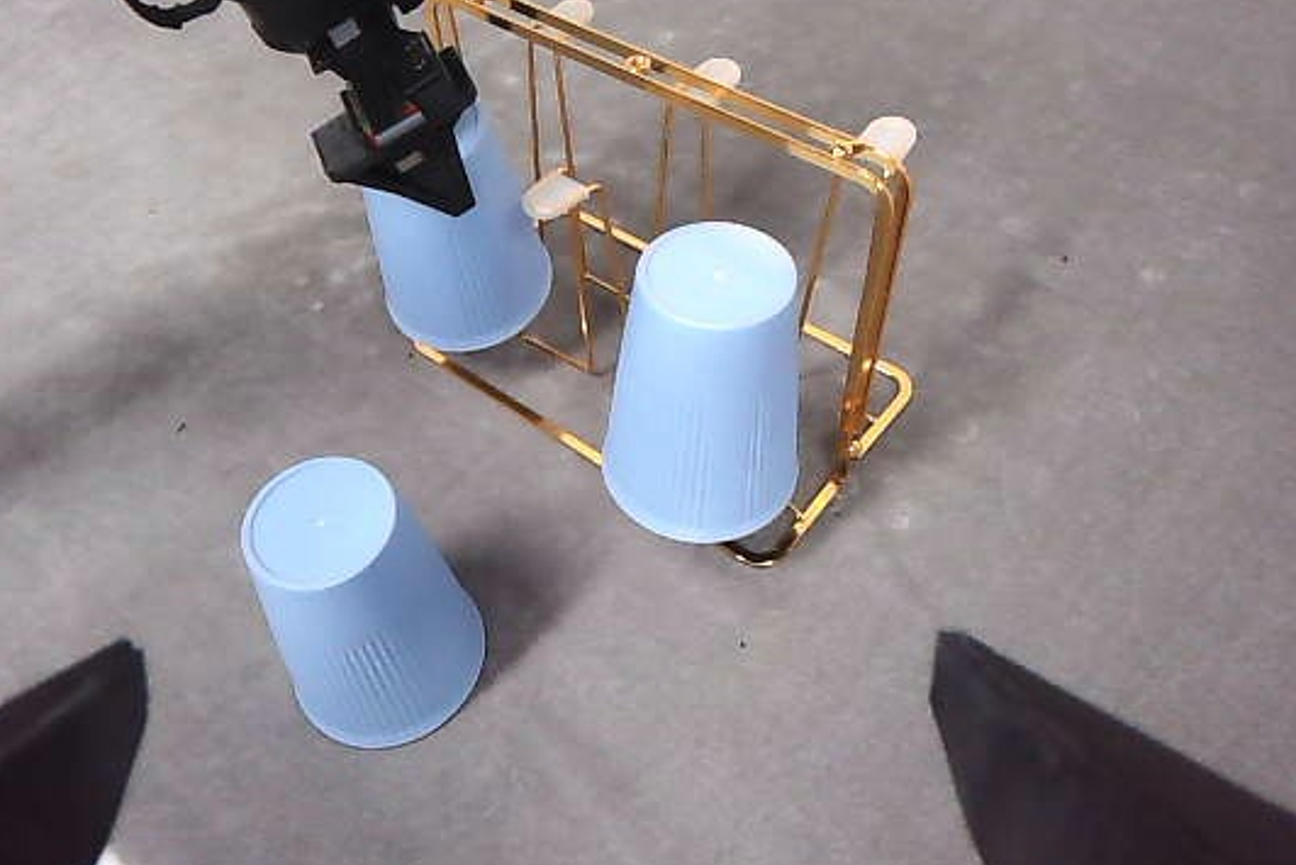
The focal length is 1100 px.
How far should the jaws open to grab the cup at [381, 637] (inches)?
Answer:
3 inches.
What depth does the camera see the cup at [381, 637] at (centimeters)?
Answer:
40 centimeters.
